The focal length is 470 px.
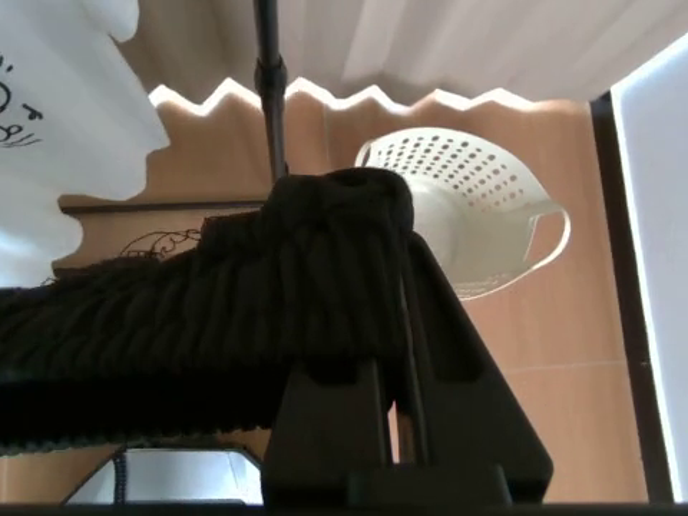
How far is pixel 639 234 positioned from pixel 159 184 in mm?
1328

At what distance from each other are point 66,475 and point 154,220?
67.0 cm

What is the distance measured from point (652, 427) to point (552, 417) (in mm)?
274

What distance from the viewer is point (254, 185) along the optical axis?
4.261 ft

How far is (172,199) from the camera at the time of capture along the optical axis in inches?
49.47

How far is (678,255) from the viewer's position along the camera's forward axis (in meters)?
1.17

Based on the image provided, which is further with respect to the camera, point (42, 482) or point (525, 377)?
point (525, 377)

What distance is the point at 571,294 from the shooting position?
1.38m

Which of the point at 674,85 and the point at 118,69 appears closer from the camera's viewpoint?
the point at 118,69

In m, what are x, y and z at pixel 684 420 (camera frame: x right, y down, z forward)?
(0.876, 0.419, 1.191)

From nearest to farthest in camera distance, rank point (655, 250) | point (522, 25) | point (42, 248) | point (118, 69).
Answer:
point (118, 69) → point (42, 248) → point (522, 25) → point (655, 250)

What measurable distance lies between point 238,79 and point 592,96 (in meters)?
1.06

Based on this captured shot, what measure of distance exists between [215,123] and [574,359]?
1.23 metres

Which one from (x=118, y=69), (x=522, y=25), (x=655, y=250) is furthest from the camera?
(x=655, y=250)

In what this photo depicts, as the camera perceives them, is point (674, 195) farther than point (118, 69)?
Yes

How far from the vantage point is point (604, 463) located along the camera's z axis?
1.32 meters

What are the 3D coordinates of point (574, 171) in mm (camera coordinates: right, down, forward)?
(715, -269, 1448)

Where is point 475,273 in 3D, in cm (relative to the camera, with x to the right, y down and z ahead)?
(33.1, 3.8, 118.0)

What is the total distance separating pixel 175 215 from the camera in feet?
4.08

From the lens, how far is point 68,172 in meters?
0.76

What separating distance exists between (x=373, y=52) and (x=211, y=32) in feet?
1.25

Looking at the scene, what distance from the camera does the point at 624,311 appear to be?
54.35 inches

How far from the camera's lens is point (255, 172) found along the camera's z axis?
4.284ft
